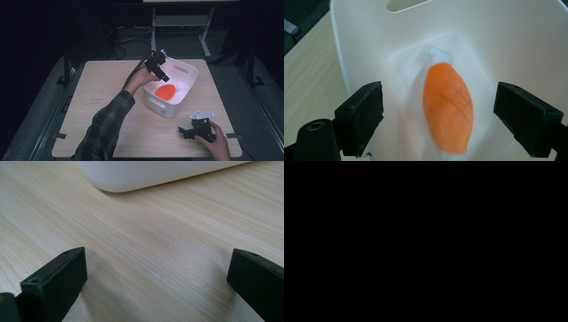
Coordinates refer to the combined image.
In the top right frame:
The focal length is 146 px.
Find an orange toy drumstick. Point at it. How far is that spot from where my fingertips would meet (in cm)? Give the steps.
Where the fingertips would meet: at (438, 90), depth ≈ 11.4 cm
Orange toy drumstick: at (448, 103), depth ≈ 20.6 cm
Forward = object depth - fingertip depth = 20.6 - 11.4 = 9.2 cm
Right of the fingertips ≈ 2.2 cm
Down from the fingertips ≈ 2.5 cm
Distance = sqrt(forward^2 + right^2 + down^2) = sqrt(9.2^2 + 2.2^2 + 2.5^2) = 9.8 cm
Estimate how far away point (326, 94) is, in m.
0.252
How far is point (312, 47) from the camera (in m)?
0.275
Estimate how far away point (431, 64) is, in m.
0.259
